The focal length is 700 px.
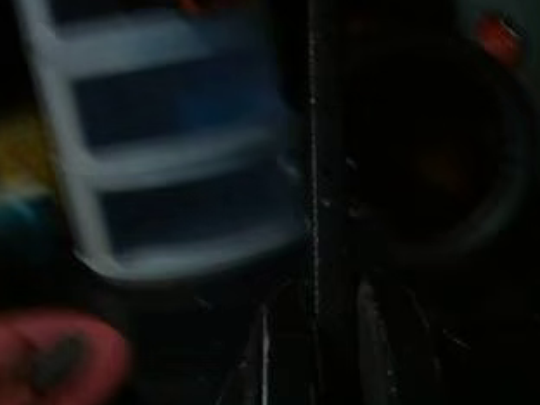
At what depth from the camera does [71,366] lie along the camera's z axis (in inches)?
17.83

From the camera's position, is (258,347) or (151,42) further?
(151,42)

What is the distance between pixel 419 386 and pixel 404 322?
1.1 centimetres

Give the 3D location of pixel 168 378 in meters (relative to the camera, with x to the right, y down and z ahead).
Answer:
(-0.064, 0.109, 0.436)

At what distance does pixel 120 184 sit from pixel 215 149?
92mm

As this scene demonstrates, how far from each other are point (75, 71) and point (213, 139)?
0.131 m

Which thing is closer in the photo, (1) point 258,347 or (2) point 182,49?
(1) point 258,347

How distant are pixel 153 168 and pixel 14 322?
0.564ft

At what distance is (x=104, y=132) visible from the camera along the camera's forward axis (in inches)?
23.84

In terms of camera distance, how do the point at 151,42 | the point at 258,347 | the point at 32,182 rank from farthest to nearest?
the point at 32,182 → the point at 151,42 → the point at 258,347

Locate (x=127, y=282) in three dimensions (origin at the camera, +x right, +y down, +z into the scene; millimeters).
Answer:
(-131, 72, 635)

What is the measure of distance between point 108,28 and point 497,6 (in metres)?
0.311

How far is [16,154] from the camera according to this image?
78.1 cm

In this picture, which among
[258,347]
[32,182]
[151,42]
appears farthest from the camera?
[32,182]

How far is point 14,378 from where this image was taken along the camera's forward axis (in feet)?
1.466

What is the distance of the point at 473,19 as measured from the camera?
53.9 centimetres

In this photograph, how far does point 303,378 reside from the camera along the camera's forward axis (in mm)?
81

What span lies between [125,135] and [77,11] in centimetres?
11.1

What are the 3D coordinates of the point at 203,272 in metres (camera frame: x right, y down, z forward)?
(-0.059, 0.061, 0.614)

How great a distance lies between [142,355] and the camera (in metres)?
0.474

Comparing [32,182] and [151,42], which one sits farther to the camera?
[32,182]

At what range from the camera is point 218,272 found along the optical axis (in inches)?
24.17

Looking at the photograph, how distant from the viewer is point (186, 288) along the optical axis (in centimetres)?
60.2
